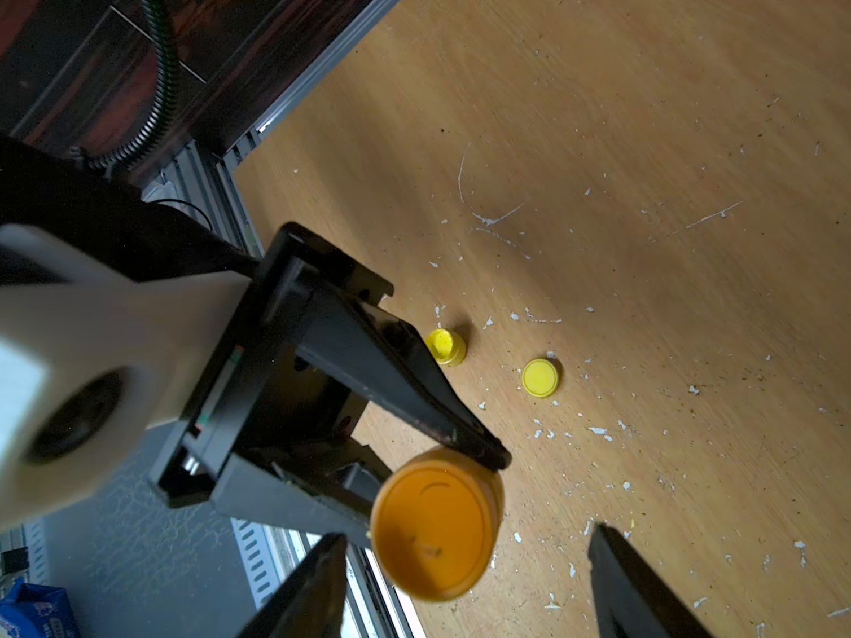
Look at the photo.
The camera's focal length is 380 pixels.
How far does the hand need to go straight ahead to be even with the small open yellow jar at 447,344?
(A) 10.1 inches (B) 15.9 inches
(A) 10.1 inches
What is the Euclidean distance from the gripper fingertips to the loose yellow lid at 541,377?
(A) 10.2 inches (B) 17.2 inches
(A) 10.2 inches
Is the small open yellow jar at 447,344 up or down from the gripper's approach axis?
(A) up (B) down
(B) down
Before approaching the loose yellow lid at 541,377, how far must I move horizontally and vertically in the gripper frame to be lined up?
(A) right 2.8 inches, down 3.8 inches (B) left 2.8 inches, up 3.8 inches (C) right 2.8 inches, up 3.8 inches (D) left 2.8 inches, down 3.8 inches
(A) right 2.8 inches, down 3.8 inches
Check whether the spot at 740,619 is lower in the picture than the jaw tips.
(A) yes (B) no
(A) yes
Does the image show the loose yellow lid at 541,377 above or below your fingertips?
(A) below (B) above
(B) above
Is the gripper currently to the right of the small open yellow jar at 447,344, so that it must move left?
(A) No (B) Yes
(B) Yes
